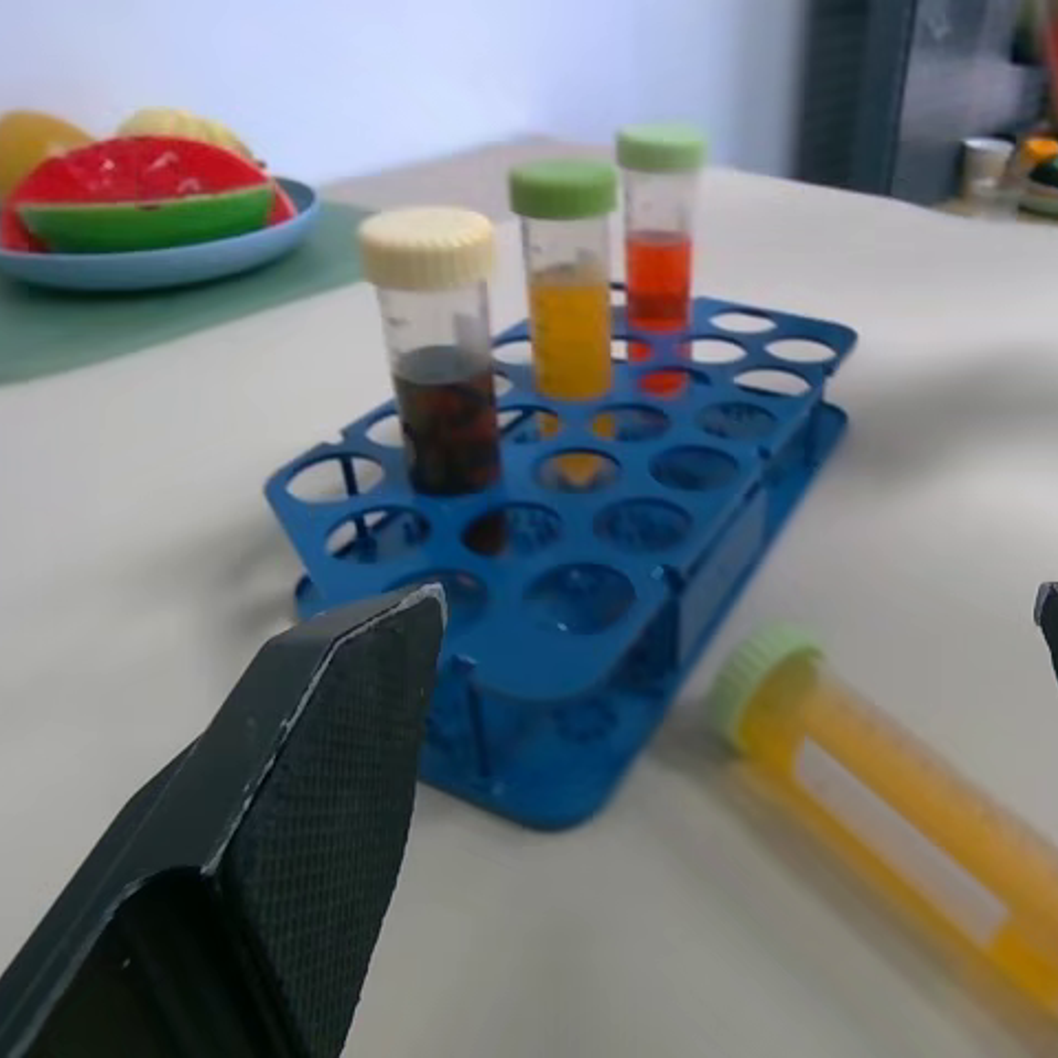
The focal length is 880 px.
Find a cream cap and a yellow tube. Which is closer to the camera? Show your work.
Cream cap: pixel (426, 247), depth ≈ 21.0 cm
Yellow tube: pixel (959, 865), depth ≈ 18.1 cm
Depths: 18.1 < 21.0
Answer: yellow tube
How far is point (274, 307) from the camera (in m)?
0.499
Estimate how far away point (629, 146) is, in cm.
31.5
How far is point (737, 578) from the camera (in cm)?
27.8
